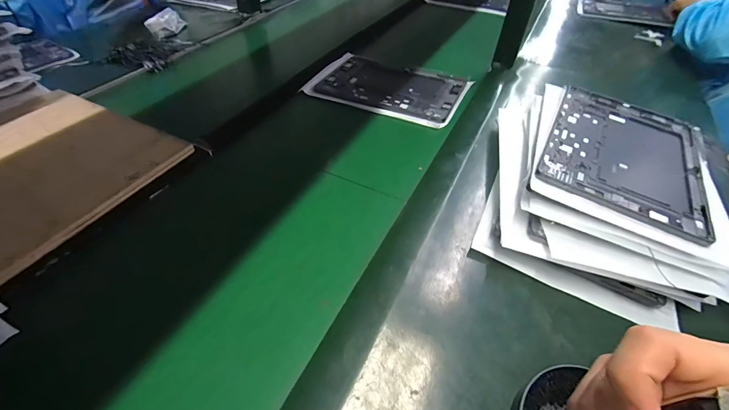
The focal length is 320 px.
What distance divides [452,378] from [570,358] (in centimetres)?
11.2

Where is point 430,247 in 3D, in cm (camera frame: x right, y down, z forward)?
(7.3, 4.8, 36.1)

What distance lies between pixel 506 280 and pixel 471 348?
0.085m

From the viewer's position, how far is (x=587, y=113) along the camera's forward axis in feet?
1.518

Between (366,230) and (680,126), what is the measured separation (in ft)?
1.526

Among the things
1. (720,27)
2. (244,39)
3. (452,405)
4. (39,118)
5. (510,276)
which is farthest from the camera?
(244,39)

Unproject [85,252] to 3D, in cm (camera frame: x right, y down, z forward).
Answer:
(-31.7, 5.3, 36.0)

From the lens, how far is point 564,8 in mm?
1626

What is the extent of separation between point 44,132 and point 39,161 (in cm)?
8.8

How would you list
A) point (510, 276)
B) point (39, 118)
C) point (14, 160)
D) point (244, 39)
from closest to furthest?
point (510, 276) → point (14, 160) → point (39, 118) → point (244, 39)

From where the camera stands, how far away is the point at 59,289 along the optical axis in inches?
13.60

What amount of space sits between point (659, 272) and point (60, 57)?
3.654ft

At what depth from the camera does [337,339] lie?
294 millimetres

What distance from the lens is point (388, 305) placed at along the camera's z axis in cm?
31.2

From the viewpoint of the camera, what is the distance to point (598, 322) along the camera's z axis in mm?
317

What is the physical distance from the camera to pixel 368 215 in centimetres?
39.7

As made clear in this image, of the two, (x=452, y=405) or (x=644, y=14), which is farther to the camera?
(x=644, y=14)

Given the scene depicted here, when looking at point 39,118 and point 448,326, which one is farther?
point 39,118

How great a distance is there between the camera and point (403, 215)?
397mm

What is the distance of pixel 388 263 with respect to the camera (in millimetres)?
345

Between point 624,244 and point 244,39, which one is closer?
point 624,244

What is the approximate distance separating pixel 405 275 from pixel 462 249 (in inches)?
2.89

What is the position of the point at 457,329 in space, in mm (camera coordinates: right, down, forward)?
(86, 115, 300)
